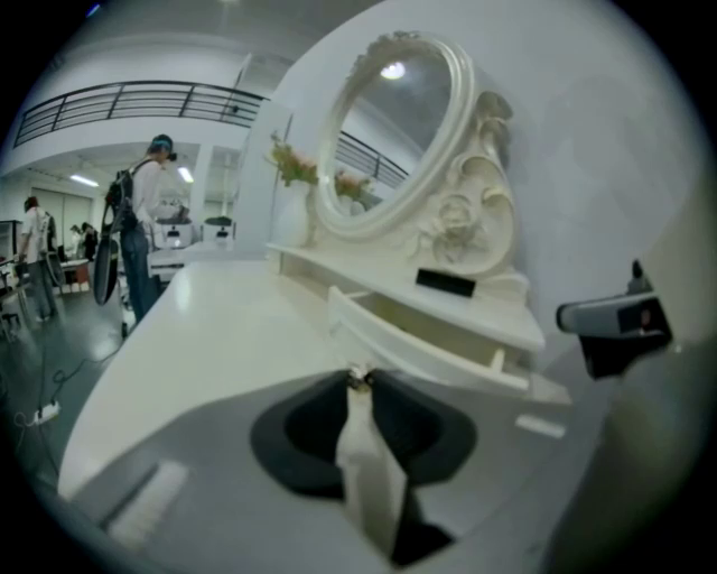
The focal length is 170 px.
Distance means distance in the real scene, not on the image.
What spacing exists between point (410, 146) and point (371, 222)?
192.08 inches

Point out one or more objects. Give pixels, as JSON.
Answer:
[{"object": "open drawer", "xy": [415, 342]}, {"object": "oval cream-framed mirror", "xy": [392, 71]}, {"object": "bowed black balcony railing", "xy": [134, 102]}]

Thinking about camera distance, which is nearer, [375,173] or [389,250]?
[389,250]

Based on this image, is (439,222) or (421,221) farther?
(421,221)

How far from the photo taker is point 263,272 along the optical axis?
0.489 m

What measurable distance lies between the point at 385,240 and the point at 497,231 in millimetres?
195

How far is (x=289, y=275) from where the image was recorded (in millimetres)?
501

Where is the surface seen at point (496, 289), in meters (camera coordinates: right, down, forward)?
(0.180, 0.003, 0.187)

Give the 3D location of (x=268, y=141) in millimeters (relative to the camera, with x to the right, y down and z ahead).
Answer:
(-650, -1037, 894)

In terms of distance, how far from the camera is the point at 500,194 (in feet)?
0.544

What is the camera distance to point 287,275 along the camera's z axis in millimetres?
497

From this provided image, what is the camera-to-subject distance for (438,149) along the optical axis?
206 millimetres

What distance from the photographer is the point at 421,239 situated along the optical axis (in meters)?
0.260

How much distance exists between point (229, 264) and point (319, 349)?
0.586m

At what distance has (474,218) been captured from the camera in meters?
0.191

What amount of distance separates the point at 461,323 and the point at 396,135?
4.982m

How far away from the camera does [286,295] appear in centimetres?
33.6

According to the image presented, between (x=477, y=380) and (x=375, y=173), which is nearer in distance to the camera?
(x=477, y=380)
